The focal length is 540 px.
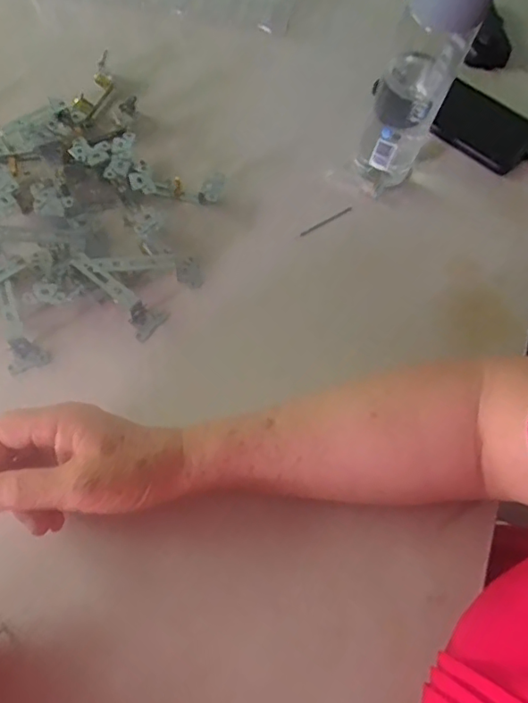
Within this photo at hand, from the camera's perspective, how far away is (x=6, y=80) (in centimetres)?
55.7

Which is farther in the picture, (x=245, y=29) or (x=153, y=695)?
(x=245, y=29)

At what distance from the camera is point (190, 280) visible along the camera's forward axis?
1.551 ft

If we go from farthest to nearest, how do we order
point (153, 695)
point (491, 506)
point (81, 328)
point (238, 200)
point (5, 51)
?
point (5, 51), point (238, 200), point (81, 328), point (491, 506), point (153, 695)

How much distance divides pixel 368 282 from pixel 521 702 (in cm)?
34.0

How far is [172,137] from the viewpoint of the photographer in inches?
21.23

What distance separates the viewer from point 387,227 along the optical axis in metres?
0.524

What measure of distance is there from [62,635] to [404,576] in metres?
0.237

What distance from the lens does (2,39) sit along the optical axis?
59.1cm

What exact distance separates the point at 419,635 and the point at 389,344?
0.732 ft

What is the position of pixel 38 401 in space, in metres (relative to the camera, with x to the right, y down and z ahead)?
(-0.178, 0.039, 0.420)

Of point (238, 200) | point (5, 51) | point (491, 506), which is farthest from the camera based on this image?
point (5, 51)

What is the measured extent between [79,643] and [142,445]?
14.1 cm

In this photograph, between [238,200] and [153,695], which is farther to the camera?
[238,200]

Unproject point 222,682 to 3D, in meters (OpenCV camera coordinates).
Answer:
(-0.028, 0.220, 0.364)

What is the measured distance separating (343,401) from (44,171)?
34.0cm

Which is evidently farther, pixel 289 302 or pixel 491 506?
pixel 289 302

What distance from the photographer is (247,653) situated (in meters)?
0.371

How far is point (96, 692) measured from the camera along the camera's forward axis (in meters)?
0.349

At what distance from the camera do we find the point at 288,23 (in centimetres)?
59.9

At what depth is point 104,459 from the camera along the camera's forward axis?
324mm

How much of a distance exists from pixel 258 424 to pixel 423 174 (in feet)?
1.081

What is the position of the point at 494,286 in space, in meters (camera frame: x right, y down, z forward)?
(0.212, -0.060, 0.509)
